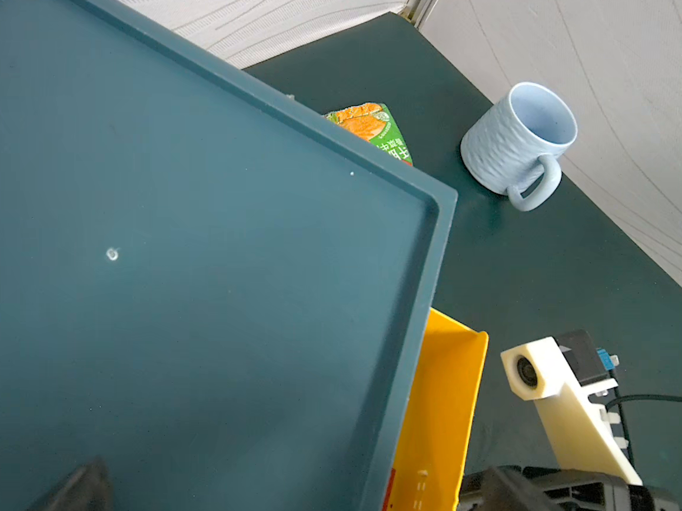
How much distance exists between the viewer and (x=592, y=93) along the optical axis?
0.582 m

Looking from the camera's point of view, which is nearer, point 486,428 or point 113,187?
point 113,187

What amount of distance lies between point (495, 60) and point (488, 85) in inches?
1.31

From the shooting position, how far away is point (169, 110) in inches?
6.23

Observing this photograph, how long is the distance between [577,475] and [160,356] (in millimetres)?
231

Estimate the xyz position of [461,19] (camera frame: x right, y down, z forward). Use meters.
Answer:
(0.178, -0.335, 0.641)

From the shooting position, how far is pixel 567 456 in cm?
25.1

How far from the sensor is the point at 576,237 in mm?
555

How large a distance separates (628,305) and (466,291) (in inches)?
9.12

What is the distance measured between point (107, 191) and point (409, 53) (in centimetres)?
57.1

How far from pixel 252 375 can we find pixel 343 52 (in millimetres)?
531

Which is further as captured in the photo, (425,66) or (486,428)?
(425,66)

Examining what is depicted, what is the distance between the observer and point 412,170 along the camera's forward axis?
0.583ft

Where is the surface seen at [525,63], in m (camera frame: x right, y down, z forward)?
(0.259, -0.257, 0.614)

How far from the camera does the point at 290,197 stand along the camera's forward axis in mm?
159

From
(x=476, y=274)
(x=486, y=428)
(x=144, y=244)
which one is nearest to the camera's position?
(x=144, y=244)

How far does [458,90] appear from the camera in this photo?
24.08 inches

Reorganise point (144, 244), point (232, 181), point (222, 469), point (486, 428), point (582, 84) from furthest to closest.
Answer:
1. point (582, 84)
2. point (486, 428)
3. point (232, 181)
4. point (144, 244)
5. point (222, 469)

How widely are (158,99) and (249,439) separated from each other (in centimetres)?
13.0

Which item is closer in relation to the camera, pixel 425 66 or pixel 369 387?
pixel 369 387

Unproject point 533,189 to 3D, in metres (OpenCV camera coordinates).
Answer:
(0.239, -0.077, 0.535)

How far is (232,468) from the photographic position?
0.110 metres

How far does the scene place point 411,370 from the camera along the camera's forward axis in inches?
5.42
